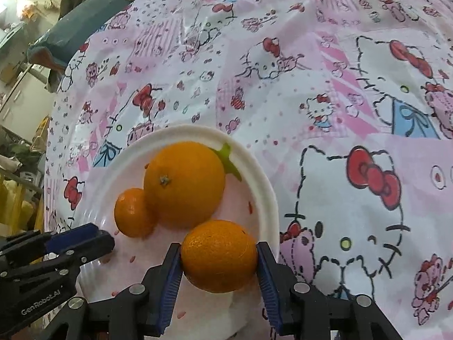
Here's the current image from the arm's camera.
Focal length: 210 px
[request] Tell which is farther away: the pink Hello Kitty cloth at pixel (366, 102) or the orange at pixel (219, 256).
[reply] the pink Hello Kitty cloth
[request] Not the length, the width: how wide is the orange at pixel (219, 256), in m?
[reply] 0.039 m
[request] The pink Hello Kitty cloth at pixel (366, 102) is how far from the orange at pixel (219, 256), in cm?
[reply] 16.1 cm
